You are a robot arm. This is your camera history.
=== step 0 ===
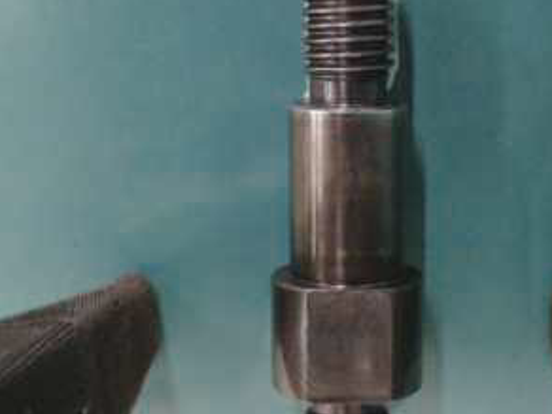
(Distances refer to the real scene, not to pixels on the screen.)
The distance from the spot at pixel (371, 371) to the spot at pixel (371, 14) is 5 centimetres.
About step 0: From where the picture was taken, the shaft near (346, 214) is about 16 centimetres away.
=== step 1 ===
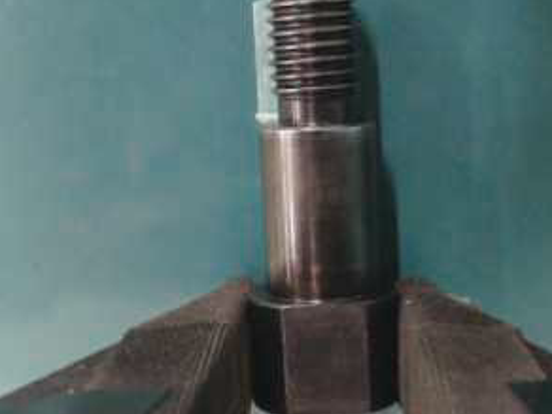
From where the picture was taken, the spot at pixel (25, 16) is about 14 centimetres away.
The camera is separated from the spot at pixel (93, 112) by 14 centimetres.
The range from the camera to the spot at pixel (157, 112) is 14 centimetres.
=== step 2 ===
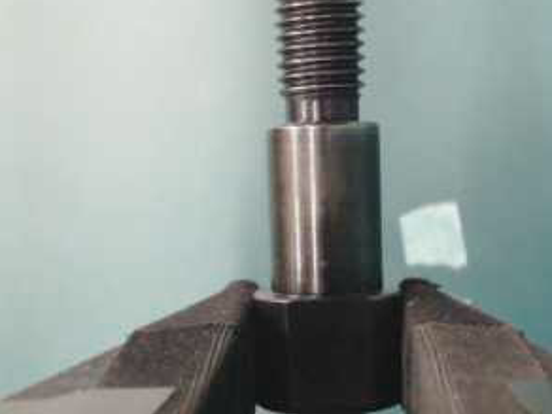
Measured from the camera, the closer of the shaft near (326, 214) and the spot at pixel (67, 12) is the shaft near (326, 214).
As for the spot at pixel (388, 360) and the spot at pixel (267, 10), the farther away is the spot at pixel (267, 10).
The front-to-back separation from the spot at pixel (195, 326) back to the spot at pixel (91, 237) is 10 centimetres.
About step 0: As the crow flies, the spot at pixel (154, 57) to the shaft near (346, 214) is 3 centimetres.
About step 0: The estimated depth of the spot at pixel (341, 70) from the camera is 16 centimetres.
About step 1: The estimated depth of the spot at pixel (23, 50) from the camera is 14 centimetres.
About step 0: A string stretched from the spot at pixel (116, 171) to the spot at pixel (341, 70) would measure 3 centimetres.
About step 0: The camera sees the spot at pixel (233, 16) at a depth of 15 centimetres.
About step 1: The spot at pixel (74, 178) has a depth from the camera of 14 centimetres.
